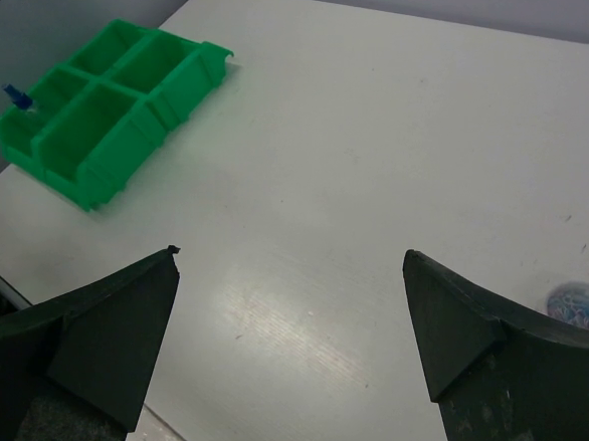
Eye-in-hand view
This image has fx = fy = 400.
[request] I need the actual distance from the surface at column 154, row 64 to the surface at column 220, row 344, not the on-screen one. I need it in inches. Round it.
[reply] ~19 inches.
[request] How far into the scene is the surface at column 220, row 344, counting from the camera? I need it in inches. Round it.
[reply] ~17 inches.
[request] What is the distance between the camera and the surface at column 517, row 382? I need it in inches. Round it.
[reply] ~3 inches.
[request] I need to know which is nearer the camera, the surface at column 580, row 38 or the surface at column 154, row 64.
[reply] The surface at column 580, row 38.
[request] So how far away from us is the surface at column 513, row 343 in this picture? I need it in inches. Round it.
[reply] ~3 inches.
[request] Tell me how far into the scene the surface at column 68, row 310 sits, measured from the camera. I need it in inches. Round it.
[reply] ~3 inches.
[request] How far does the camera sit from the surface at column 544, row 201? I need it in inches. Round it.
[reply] ~17 inches.
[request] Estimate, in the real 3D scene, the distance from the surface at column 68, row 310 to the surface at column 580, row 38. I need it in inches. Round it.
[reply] ~28 inches.
